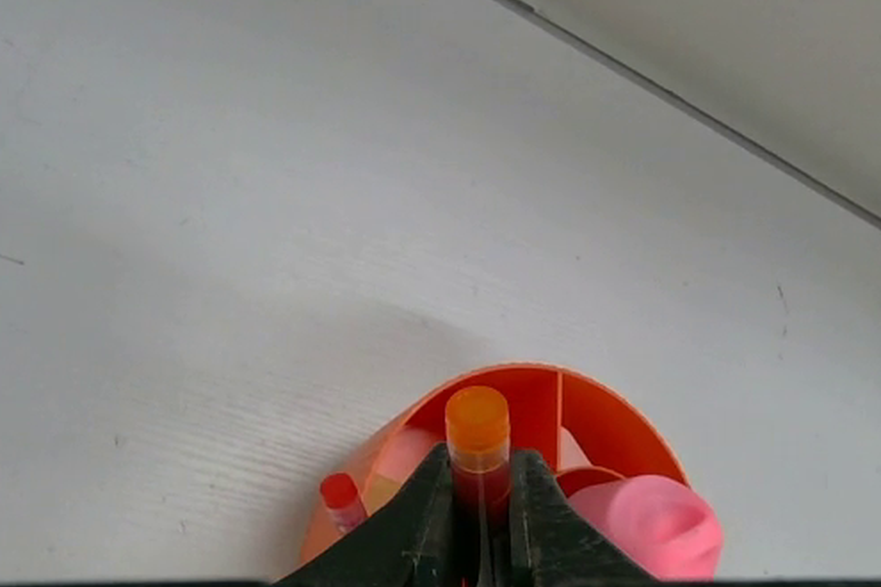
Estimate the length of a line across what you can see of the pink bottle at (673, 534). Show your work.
Physical size: about 3.8 cm
Endpoints: (610, 482), (714, 568)
Apparent size = sqrt((714 - 610)^2 + (568 - 482)^2) = 135 px
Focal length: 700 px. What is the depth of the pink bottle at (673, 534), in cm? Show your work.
Depth = focal length * physical size / apparent size = 700 * 3.8 / 135 = 19.7 cm
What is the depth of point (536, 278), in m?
0.398
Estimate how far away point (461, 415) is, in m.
0.116
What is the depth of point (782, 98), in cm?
53.0
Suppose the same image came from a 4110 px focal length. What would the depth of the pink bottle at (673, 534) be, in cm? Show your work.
Depth = focal length * physical size / apparent size = 4110 * 3.8 / 135 = 115.7 cm
